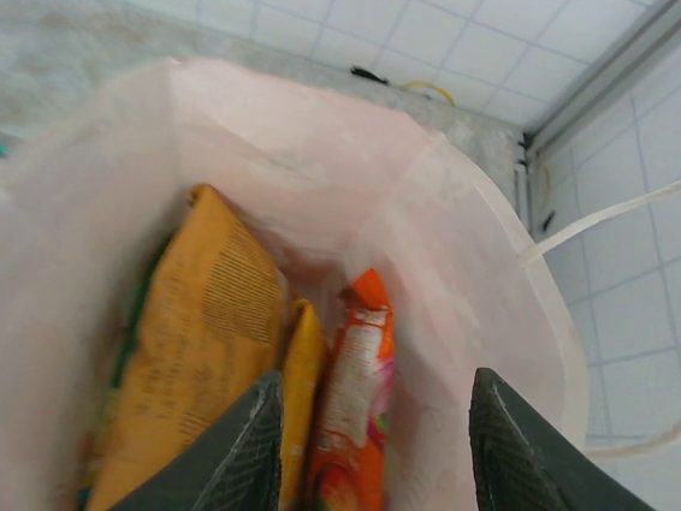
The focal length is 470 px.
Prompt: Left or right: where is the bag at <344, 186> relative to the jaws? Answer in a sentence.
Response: The lateral correction needed for the bag at <344, 186> is to the left.

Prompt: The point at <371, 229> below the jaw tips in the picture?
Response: No.

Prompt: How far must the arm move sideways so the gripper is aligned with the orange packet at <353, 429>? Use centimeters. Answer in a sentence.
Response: In the left-right direction, the orange packet at <353, 429> is displaced from the claw by 1.2 centimeters to the left.

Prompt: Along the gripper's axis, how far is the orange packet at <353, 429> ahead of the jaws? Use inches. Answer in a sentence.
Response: Looking down the gripper's axis, the fingertips are behind the orange packet at <353, 429> by 4.2 inches.

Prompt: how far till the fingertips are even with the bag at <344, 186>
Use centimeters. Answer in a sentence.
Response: In the gripper's forward direction, the gap from the tips to the bag at <344, 186> measures 15.8 centimeters.

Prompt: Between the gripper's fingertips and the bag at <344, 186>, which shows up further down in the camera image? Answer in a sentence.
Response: In the camera image, the gripper's fingertips appear further down.

